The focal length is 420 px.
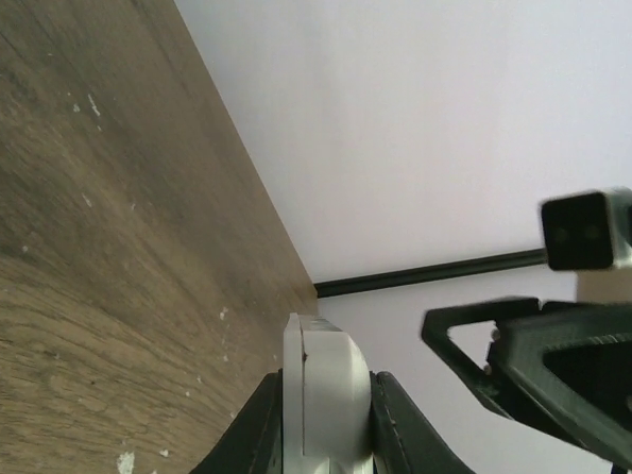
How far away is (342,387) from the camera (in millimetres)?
78

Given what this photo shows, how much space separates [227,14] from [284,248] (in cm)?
39.0

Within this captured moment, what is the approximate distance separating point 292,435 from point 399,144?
671 mm

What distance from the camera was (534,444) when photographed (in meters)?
0.76

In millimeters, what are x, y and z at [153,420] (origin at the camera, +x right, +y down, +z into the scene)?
(-113, 127, 287)

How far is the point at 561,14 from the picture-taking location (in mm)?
531

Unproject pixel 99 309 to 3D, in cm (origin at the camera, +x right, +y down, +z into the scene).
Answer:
(-13.3, 4.5, 25.6)

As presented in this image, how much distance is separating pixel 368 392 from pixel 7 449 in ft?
0.62

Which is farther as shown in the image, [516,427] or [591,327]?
[516,427]

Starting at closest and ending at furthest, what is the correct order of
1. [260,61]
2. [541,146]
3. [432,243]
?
[260,61], [541,146], [432,243]

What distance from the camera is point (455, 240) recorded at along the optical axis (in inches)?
36.35

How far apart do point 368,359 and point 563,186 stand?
0.54 meters

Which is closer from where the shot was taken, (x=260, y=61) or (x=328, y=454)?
(x=328, y=454)

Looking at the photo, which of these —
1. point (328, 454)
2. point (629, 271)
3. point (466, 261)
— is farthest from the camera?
point (466, 261)

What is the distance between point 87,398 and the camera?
0.765 ft

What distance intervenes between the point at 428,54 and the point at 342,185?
0.27 m

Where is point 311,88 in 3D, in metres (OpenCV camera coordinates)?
(-0.006, -0.212, 0.601)

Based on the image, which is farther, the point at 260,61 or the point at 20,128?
the point at 260,61

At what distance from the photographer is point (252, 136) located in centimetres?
66.1

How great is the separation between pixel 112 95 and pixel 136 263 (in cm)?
12.6

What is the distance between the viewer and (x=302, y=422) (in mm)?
68

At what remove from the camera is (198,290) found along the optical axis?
1.284 feet

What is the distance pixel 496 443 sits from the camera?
77.5 centimetres
